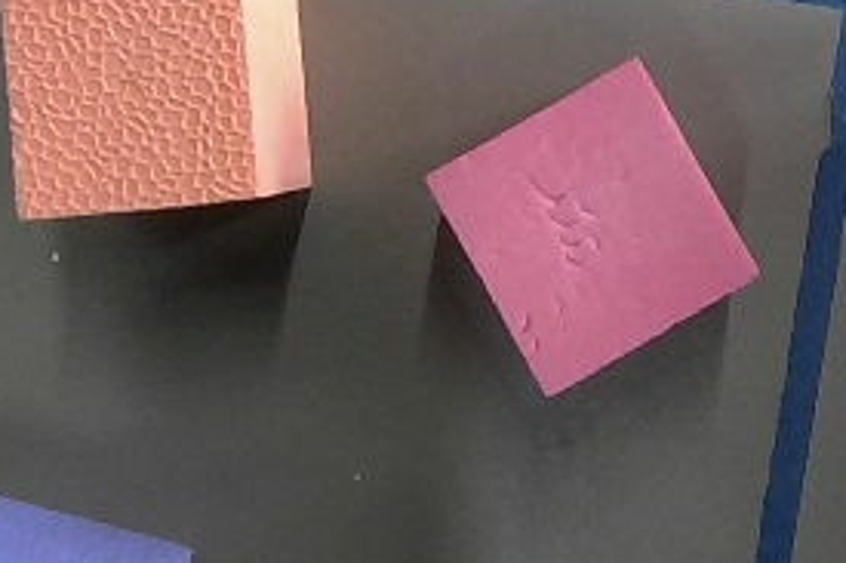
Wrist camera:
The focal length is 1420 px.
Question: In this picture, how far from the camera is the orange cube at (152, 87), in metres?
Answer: 0.343 m

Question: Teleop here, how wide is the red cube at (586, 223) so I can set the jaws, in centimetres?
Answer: 5.9 cm

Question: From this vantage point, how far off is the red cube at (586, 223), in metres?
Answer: 0.340 m

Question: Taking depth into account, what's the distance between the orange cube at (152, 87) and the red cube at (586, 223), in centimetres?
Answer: 10.9 cm

